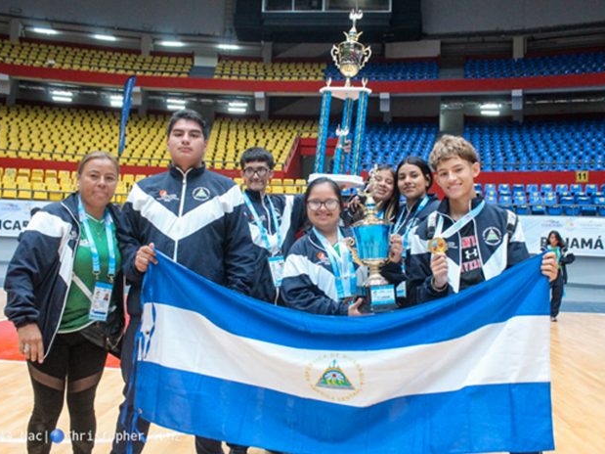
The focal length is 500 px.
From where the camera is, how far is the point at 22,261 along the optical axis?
186 centimetres

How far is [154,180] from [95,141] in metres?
17.4

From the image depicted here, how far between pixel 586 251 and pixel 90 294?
37.5 ft

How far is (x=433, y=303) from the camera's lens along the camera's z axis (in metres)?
1.88

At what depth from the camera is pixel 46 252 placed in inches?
75.2

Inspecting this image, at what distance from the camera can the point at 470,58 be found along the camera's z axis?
21061 millimetres

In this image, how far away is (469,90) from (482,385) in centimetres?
1828

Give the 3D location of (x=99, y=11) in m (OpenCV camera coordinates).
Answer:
(-8.46, -8.97, 20.67)

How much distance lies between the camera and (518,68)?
756 inches

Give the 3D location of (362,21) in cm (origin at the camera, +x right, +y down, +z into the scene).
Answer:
(217, -749, 1820)

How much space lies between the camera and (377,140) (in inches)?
740

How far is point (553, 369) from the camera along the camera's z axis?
454cm

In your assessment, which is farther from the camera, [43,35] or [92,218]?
[43,35]

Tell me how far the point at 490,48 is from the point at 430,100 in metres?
3.27

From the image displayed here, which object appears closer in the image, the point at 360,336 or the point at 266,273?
the point at 360,336

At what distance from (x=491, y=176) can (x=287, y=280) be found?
1485cm

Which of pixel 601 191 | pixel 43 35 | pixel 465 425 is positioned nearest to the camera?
pixel 465 425

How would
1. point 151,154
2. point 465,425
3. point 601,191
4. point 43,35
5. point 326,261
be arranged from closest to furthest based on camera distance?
point 465,425, point 326,261, point 601,191, point 151,154, point 43,35

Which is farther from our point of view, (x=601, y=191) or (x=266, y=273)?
(x=601, y=191)

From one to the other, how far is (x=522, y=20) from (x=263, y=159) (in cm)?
2055

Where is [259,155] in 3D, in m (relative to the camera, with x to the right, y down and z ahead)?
(-0.26, -0.44, 3.03)

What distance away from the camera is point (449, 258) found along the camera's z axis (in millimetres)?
2014

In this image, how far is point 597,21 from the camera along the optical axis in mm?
18988
